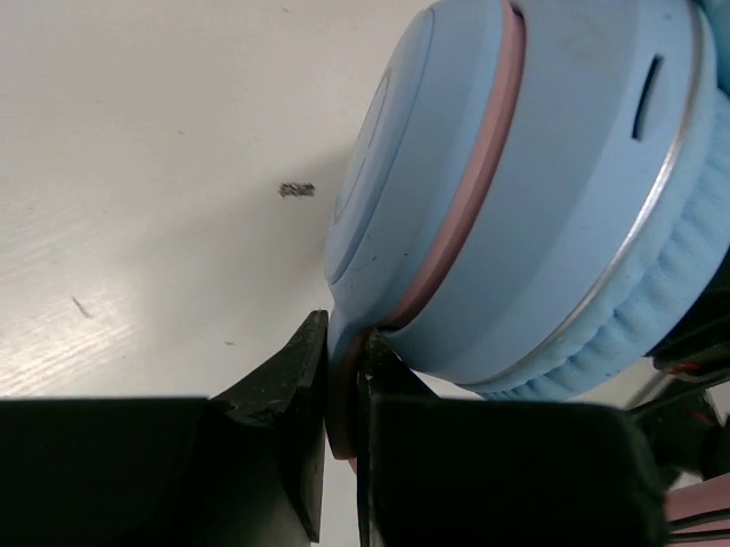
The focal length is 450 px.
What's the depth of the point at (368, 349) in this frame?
Depth: 112 millimetres.
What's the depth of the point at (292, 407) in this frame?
Depth: 77 millimetres.
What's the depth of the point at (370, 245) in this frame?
Depth: 108 millimetres.
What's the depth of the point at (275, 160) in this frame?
Depth: 351 millimetres.
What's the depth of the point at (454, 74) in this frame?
Depth: 94 millimetres.
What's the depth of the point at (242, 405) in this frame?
Depth: 77 millimetres.
